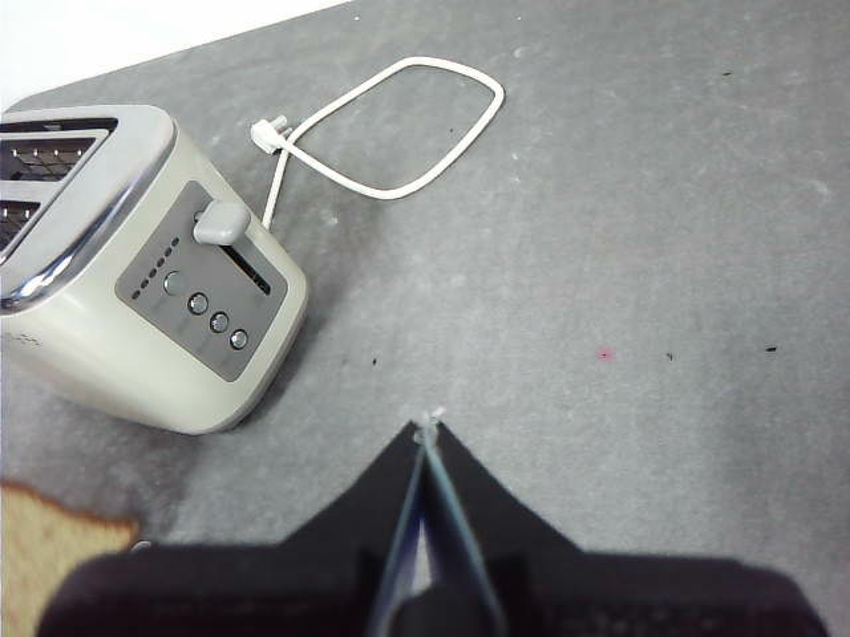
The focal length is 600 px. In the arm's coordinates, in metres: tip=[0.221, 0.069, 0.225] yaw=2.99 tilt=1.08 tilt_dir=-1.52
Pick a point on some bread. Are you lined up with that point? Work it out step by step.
Bread: pixel (55, 564)
Going straight down, the gripper lands at: (581, 630)
Error right in the image ≈ -0.329 m
Error up in the image ≈ 0.051 m
Image right, in the arm's axes = (cos(yaw), sin(yaw)) = (cos(2.99), sin(2.99)) = (-0.989, 0.151)
Image up, in the arm's axes = (-sin(yaw), cos(yaw)) = (-0.151, -0.989)
Move = error right * image right + error up * image up = -0.329 * (-0.989, 0.151) + 0.051 * (-0.151, -0.989) = (0.318, -0.100) m
Goal = tip + move = (0.221, 0.069) + (0.318, -0.100) = (0.539, -0.031) m
Distance to move = sqrt(0.318^2 + (-0.100)^2) = 0.333 m
Lined up (within 0.02 m)? 0.333 >= 0.02, so no
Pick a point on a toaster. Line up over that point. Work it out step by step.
Toaster: pixel (148, 266)
Going straight down, the gripper lands at: (581, 630)
Error right in the image ≈ -0.190 m
Error up in the image ≈ 0.162 m
Image right, in the arm's axes = (cos(yaw), sin(yaw)) = (cos(2.99), sin(2.99)) = (-0.989, 0.151)
Image up, in the arm's axes = (-sin(yaw), cos(yaw)) = (-0.151, -0.989)
Move = error right * image right + error up * image up = -0.190 * (-0.989, 0.151) + 0.162 * (-0.151, -0.989) = (0.163, -0.189) m
Goal = tip + move = (0.221, 0.069) + (0.163, -0.189) = (0.384, -0.120) m
Distance to move = sqrt(0.163^2 + (-0.189)^2) = 0.250 m
Lined up already (within 0.02 m)? 0.250 >= 0.02, so no
